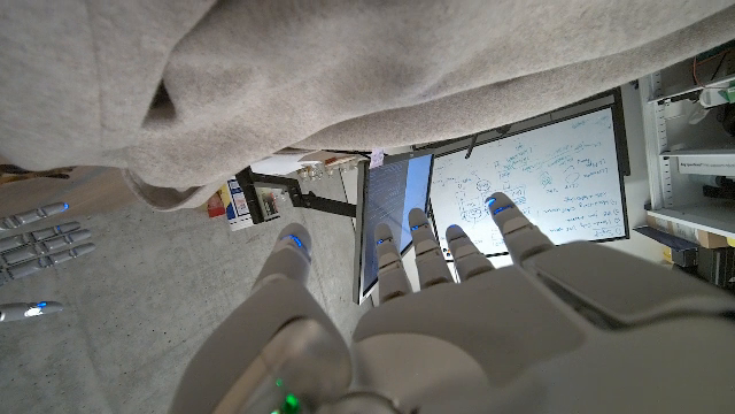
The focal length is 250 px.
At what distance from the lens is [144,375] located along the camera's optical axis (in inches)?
35.07

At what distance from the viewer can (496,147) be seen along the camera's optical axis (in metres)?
1.788

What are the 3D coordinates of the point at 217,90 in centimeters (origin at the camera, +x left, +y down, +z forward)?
(10.6, -8.3, 17.8)

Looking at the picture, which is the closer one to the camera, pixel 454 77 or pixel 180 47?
pixel 180 47

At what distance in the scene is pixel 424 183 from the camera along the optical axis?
1113mm

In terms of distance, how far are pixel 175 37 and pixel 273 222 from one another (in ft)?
5.083

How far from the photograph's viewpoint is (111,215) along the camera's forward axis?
877 mm

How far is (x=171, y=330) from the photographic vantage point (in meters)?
0.991

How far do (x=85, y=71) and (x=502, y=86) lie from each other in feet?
0.968

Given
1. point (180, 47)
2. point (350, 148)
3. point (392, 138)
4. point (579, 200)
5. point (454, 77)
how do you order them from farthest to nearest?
point (579, 200) → point (350, 148) → point (392, 138) → point (454, 77) → point (180, 47)

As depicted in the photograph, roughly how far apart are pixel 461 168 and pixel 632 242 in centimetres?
129.9

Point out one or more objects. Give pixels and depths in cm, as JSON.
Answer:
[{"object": "coat", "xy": [379, 69], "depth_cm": 16.2}]

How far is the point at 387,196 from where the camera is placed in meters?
0.763

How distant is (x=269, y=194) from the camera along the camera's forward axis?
1.298 metres

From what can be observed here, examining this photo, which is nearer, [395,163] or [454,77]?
[454,77]

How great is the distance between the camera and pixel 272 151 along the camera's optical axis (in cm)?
29.2

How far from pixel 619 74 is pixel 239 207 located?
1.163m

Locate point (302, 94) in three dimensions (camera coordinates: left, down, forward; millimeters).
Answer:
(60, -105, 232)
